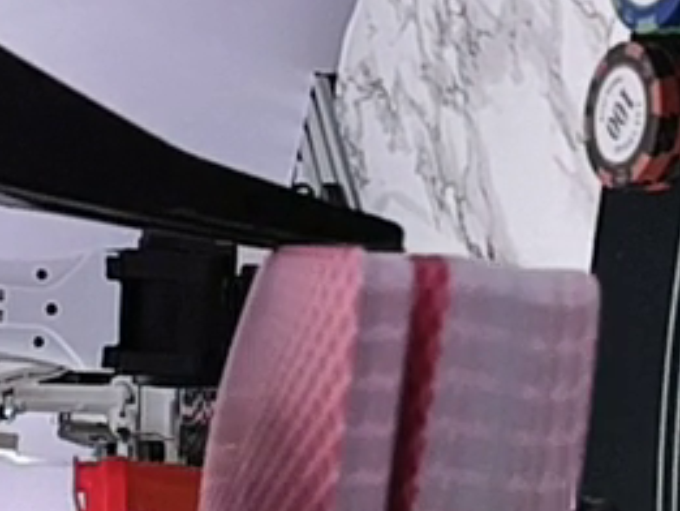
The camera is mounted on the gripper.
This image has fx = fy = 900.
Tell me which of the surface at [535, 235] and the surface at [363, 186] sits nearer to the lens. The surface at [535, 235], I think.
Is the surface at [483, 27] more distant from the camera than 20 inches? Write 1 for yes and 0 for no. 0
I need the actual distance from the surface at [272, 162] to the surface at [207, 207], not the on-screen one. Close to 25.2 inches.
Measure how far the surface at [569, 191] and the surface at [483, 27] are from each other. Just about 4.2 inches.
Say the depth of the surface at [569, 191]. 11.5 inches or so.
